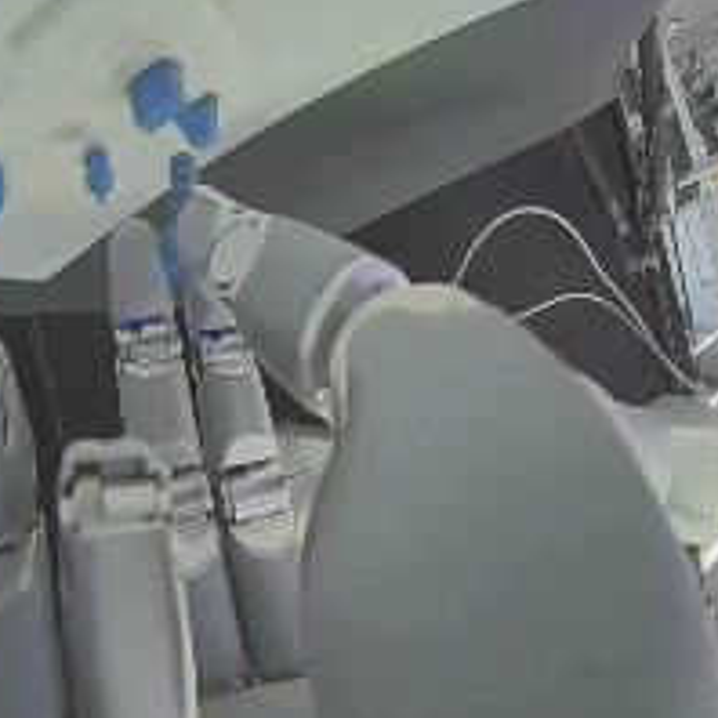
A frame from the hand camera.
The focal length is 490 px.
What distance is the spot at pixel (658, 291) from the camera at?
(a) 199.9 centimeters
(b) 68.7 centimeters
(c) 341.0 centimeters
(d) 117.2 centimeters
b
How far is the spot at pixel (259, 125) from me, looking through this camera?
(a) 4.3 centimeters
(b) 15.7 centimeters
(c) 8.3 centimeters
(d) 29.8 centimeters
d
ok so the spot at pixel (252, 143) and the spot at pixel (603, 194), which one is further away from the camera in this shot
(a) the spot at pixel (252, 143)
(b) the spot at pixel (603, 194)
b
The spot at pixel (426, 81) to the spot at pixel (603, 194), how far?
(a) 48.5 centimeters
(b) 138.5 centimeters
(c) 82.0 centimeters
a
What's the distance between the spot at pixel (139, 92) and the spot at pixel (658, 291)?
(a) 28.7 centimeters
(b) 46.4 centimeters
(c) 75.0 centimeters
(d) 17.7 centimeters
c
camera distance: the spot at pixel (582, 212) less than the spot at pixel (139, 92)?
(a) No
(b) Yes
a
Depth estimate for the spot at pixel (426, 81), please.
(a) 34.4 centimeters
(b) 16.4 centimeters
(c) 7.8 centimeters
a
